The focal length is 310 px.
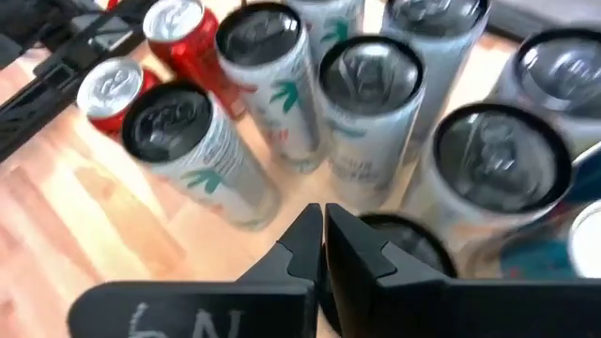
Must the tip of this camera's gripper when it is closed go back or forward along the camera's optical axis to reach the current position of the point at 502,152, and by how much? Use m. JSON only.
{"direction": "forward", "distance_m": 0.020}

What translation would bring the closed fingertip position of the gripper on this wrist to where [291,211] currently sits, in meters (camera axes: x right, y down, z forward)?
(-0.018, 0.024, 0.186)

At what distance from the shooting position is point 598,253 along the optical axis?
0.410 feet

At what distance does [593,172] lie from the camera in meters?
0.158

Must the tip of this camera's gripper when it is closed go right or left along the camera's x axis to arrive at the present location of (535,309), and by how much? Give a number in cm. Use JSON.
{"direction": "right", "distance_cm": 1.8}

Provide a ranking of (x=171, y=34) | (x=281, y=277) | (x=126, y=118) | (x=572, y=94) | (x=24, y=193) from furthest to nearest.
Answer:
(x=24, y=193) > (x=171, y=34) > (x=126, y=118) > (x=572, y=94) > (x=281, y=277)

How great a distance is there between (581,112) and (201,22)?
0.249 meters

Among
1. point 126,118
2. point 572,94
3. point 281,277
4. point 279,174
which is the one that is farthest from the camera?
point 279,174

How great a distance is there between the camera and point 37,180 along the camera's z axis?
42.5cm

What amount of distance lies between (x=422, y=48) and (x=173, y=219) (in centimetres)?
32.1

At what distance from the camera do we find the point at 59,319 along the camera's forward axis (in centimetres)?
33.8

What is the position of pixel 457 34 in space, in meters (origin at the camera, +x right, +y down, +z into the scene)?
(0.082, -0.069, 0.157)

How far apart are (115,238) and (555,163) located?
16.38 inches

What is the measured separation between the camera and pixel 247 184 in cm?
21.7

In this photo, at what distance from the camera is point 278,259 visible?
66 millimetres

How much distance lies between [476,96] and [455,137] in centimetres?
27.2

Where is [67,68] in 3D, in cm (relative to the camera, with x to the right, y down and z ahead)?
(-35.6, -15.3, 46.4)

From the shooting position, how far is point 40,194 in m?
0.414

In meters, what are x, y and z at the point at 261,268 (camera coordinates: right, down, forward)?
(-0.008, 0.021, 0.063)

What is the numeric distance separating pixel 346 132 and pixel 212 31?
164 millimetres

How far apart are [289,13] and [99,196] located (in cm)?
35.7

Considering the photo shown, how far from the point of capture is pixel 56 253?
0.373 m

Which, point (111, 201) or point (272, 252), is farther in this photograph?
point (111, 201)

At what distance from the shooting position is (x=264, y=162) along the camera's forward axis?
1.056ft

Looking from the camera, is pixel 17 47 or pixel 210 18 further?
pixel 17 47

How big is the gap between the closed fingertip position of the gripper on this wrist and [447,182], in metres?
0.058

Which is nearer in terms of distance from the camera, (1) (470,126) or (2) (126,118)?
(1) (470,126)
